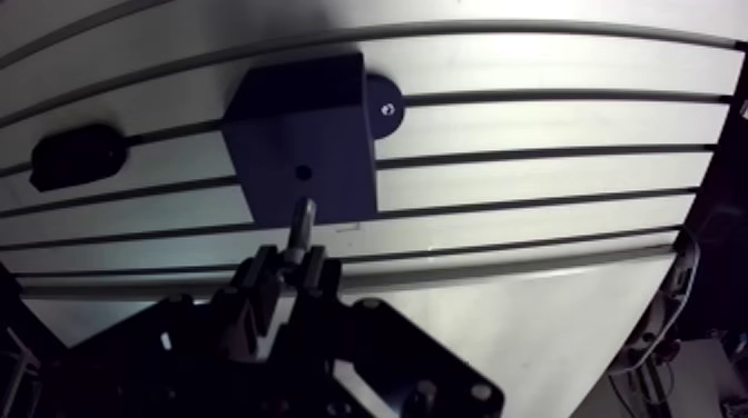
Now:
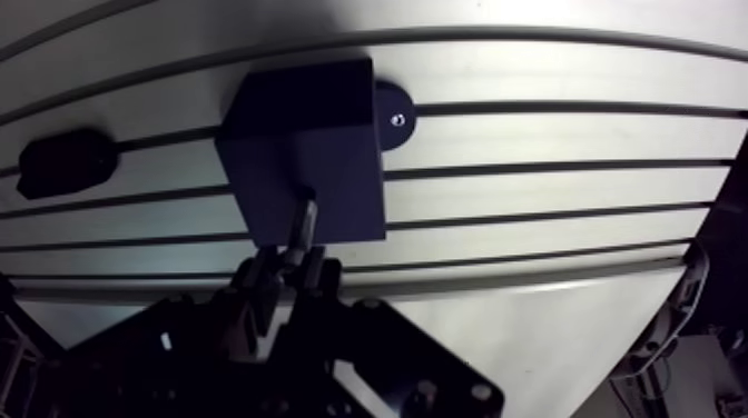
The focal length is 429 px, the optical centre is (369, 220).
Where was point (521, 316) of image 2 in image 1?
[516, 305]
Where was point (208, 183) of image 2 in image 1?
[215, 175]
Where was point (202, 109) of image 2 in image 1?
[206, 103]
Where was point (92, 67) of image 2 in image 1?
[105, 64]
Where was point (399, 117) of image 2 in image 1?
[388, 106]
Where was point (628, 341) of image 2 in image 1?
[623, 333]
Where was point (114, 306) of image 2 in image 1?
[119, 301]
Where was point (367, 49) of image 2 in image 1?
[359, 44]
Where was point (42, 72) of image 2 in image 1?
[57, 70]
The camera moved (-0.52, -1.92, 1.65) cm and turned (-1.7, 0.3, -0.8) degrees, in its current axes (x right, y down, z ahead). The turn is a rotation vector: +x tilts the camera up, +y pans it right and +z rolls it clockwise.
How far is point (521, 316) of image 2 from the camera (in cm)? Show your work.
Match in image 1: (516, 305)
Lens distortion: too large to triangulate
Depth by eye: about 40.5 cm
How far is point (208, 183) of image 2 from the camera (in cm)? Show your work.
Match in image 1: (215, 175)
Lens distortion: too large to triangulate
Depth by eye: about 29.5 cm
